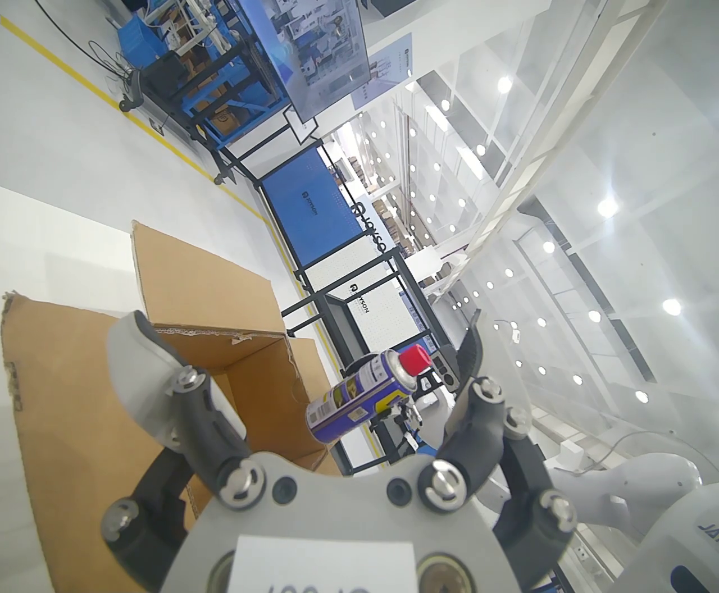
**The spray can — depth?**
34.1 cm

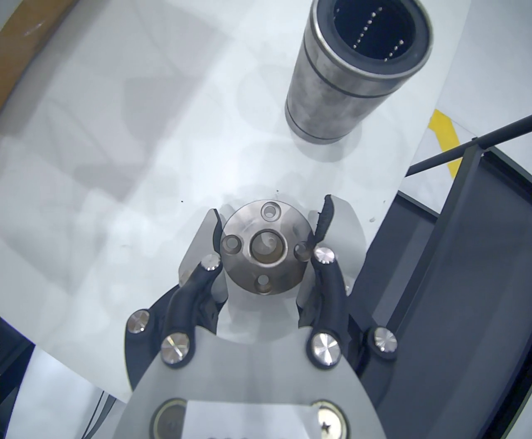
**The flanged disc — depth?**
11.2 cm

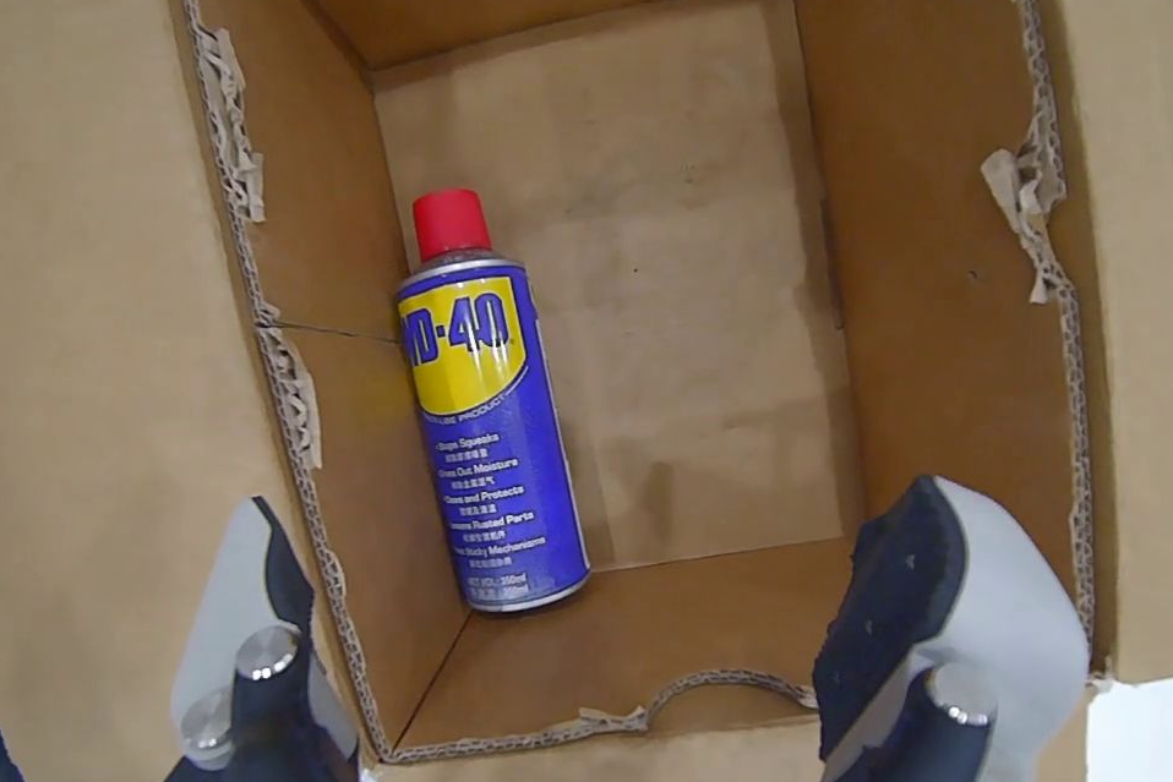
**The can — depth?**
25.8 cm

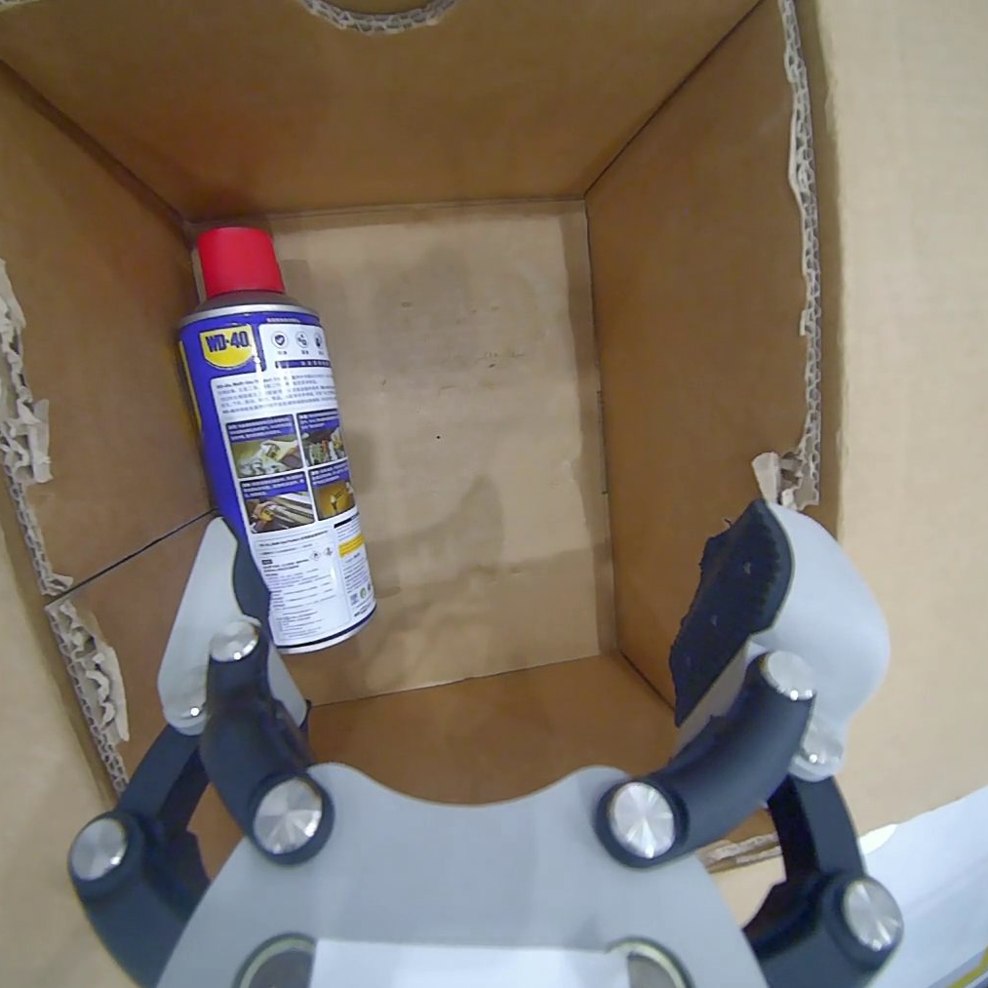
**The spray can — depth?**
20.2 cm

